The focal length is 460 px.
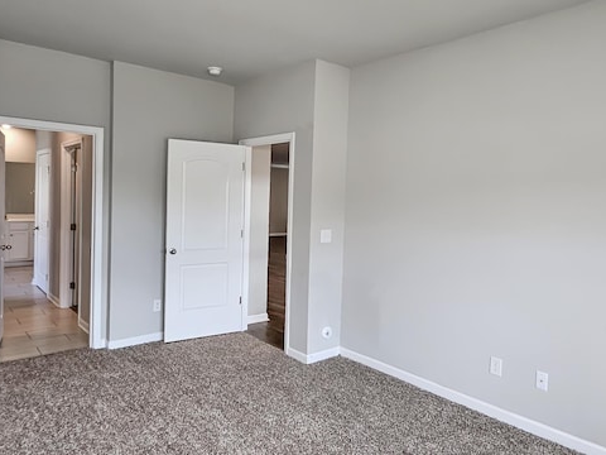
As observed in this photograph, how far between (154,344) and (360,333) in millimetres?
2004

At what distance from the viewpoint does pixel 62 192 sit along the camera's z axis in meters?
5.96

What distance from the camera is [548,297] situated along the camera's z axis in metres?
2.88

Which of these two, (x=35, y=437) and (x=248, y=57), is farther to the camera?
(x=248, y=57)

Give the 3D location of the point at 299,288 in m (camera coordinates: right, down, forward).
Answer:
(-0.03, 0.55, 4.20)

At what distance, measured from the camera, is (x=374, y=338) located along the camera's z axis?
4021 mm

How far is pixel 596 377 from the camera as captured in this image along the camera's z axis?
8.76 ft

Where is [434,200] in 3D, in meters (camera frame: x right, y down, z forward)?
(1.01, -0.21, 3.54)

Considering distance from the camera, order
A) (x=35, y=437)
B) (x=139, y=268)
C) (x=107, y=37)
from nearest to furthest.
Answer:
(x=35, y=437) → (x=107, y=37) → (x=139, y=268)

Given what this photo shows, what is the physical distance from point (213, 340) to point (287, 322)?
33.5 inches

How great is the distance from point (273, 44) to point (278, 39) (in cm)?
13

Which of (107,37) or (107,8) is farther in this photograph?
(107,37)

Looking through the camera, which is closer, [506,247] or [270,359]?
[506,247]

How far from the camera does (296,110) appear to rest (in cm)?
421

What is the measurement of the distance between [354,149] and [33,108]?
279 cm

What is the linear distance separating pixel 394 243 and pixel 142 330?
8.55 feet

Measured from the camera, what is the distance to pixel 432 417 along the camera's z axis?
10.2ft

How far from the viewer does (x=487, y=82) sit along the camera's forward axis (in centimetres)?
320

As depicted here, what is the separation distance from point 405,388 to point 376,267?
1.00m

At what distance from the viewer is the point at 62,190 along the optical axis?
5.96m

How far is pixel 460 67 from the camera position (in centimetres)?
337

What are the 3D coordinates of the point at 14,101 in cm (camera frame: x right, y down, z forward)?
(-240, -105, 389)

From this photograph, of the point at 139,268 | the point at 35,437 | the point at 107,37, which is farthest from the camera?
the point at 139,268
